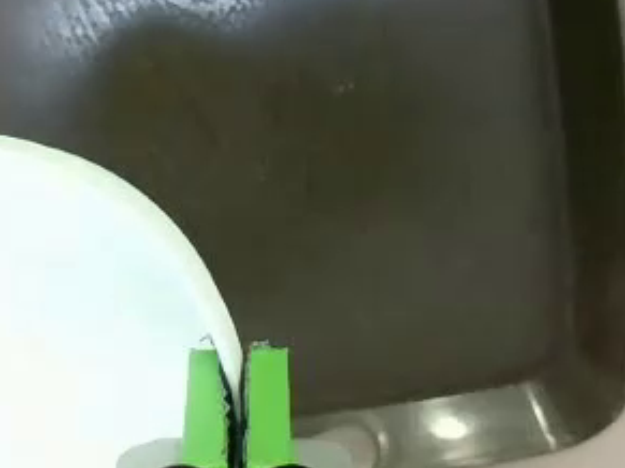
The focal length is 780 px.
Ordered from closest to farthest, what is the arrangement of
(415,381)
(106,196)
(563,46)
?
(106,196), (563,46), (415,381)

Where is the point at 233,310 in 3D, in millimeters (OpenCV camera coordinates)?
(-30, 29, 294)

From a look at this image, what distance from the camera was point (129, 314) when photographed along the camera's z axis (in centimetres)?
15.0

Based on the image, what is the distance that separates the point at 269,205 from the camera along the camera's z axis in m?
0.277

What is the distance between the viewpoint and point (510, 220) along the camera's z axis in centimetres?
28.0

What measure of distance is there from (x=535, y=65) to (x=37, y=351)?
18.9 centimetres

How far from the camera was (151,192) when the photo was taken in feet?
0.903

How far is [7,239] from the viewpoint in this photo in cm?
14.2

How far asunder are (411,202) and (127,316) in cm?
14.9

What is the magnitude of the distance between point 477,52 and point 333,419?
0.510ft

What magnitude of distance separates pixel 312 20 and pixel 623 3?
102mm

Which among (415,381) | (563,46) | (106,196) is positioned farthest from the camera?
(415,381)

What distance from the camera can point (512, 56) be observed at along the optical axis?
10.10 inches

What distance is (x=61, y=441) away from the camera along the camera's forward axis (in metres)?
0.165

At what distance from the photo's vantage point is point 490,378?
1.009 feet

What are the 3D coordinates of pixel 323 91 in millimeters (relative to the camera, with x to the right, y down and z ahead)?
(4, -48, 261)

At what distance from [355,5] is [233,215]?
0.086m

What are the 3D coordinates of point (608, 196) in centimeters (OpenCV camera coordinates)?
(10.4, -1.2, 26.0)

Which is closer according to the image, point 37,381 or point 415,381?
point 37,381

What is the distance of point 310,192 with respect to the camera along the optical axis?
0.275 meters

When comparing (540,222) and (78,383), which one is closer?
(78,383)

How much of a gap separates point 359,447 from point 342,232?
0.090 m
